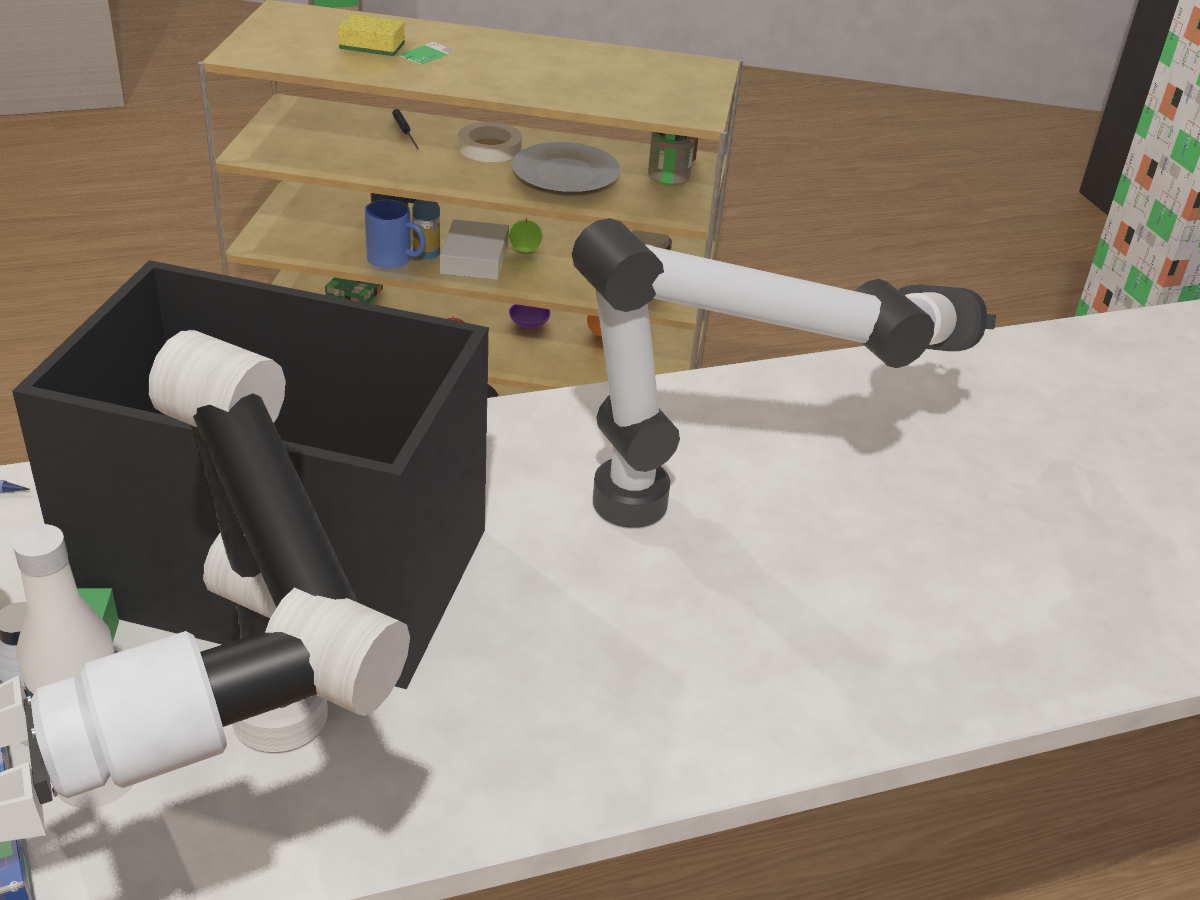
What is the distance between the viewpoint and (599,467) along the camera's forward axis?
4.182ft

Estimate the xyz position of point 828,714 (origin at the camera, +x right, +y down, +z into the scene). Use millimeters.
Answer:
(183, 212, 1098)

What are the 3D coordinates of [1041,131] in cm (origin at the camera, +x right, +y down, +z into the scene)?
(129.1, -93.2, 400.7)

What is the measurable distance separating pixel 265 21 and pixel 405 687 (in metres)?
1.653

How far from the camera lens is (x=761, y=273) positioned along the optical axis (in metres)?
1.125

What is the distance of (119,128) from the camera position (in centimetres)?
362.8

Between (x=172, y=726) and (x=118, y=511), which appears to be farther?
(x=118, y=511)

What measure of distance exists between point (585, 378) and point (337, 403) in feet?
4.477

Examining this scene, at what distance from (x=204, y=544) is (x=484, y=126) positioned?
61.71 inches

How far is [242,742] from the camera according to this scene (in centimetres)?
103.7

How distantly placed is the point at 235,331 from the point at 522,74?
124.3 cm

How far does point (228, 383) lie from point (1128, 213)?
1.415m

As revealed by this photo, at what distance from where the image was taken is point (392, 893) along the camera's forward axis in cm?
95.1

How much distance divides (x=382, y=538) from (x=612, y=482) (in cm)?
31.2

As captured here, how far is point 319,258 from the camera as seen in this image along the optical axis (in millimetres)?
2460

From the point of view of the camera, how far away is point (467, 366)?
3.508 ft

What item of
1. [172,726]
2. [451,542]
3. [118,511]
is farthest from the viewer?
[451,542]

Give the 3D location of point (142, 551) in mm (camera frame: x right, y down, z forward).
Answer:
(-357, 79, 1070)

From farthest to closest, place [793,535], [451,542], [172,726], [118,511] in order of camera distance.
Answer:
[793,535], [451,542], [118,511], [172,726]

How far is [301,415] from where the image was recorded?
120.3 cm

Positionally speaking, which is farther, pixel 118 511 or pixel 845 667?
pixel 845 667

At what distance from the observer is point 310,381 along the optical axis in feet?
3.862
